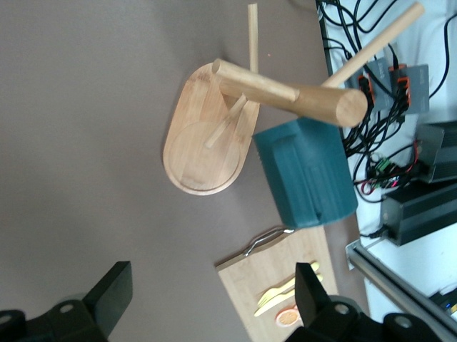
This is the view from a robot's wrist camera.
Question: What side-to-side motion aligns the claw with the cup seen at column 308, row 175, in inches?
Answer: For the cup seen at column 308, row 175: 2.9 in right.

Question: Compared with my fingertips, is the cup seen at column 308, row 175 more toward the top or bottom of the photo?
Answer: The cup seen at column 308, row 175 is closer to the top edge than the fingertips.

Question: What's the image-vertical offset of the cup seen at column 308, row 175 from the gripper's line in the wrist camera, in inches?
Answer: I'd say 2.2 in up.

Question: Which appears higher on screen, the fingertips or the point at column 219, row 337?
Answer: In the frame, the fingertips appear higher than the point at column 219, row 337.

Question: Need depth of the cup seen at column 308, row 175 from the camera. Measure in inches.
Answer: Somewhere near 9.1 in.

